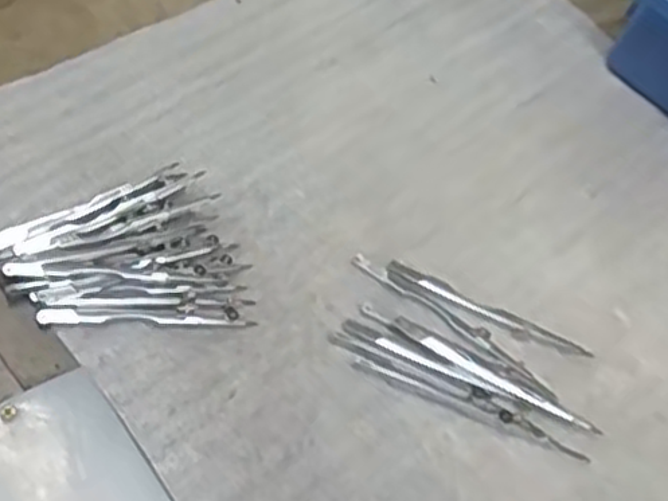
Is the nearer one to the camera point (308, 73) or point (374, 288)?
point (374, 288)

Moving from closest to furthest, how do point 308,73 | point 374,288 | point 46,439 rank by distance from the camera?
point 46,439, point 374,288, point 308,73

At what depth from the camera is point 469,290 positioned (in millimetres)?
502

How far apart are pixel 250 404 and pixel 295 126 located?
0.552 ft

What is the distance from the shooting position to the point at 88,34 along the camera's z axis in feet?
1.675

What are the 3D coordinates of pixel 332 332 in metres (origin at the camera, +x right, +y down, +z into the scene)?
(-0.002, 0.041, 0.468)

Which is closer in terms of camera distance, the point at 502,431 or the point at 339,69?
the point at 502,431

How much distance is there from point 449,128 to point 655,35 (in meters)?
0.120

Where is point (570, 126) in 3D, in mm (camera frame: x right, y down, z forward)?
(133, -73, 568)

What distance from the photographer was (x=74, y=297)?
42.6 cm

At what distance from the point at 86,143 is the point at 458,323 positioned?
0.709 feet

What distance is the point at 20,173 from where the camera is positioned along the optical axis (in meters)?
0.453

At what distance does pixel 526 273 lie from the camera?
518 mm

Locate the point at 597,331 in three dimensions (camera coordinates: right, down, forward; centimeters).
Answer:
(13.2, 4.1, 51.3)

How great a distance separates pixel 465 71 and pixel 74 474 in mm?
337

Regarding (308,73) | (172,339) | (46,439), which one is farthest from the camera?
(308,73)

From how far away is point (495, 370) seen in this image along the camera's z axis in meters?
0.478

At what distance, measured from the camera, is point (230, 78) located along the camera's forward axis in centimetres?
52.3

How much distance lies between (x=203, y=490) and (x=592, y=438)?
19.1 cm

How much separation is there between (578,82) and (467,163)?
96 millimetres

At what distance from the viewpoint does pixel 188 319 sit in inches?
17.54

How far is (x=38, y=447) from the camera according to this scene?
389 mm

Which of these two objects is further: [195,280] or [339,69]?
[339,69]
